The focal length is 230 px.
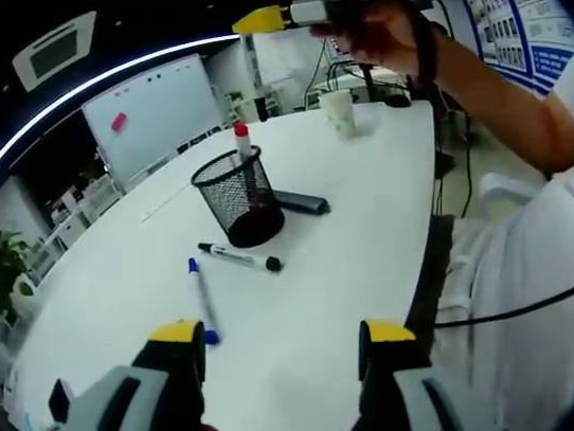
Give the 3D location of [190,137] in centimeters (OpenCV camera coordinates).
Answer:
(-65.1, -52.9, 133.4)

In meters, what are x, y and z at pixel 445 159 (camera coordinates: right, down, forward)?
(1.405, -0.494, 1.562)

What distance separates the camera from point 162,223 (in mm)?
422

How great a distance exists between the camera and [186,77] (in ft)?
3.957

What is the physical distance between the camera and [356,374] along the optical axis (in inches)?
4.69

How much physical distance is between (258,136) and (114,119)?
3.227 feet

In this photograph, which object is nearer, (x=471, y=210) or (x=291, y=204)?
(x=291, y=204)

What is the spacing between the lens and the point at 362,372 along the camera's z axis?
8.1 cm

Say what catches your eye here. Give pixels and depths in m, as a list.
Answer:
- white table (358, 222): 0.241 m
- blue pen (203, 295): 0.218 m
- paper cup (338, 112): 0.422 m
- black marker (239, 257): 0.245 m
- dark laser pointer (300, 203): 0.288 m
- red-capped marker (243, 140): 0.212 m

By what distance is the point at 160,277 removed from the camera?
275mm

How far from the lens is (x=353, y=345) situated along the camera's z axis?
0.453ft

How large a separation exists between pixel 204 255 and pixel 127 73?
534.1 cm

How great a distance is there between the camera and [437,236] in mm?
287

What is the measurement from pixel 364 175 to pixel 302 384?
0.282m

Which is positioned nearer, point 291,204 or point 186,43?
point 291,204

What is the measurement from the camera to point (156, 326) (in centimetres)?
20.3

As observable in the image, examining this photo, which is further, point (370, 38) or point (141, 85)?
point (141, 85)

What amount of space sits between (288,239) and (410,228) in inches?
5.40
